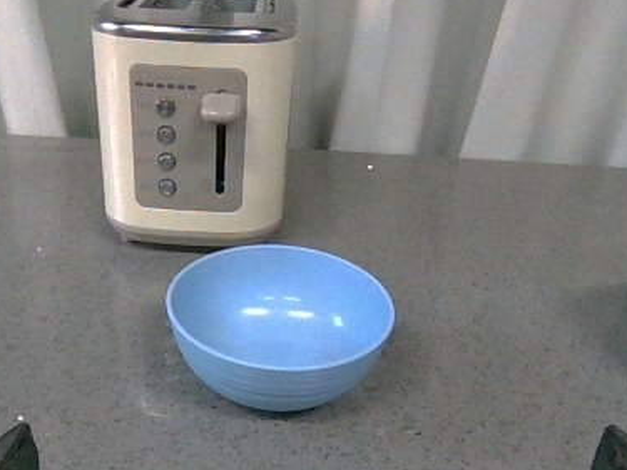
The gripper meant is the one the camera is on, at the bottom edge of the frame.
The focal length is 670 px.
<question>How far is the blue bowl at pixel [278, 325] from the end of the gripper fingers? [metres] Just the number.</question>
<answer>0.359</answer>
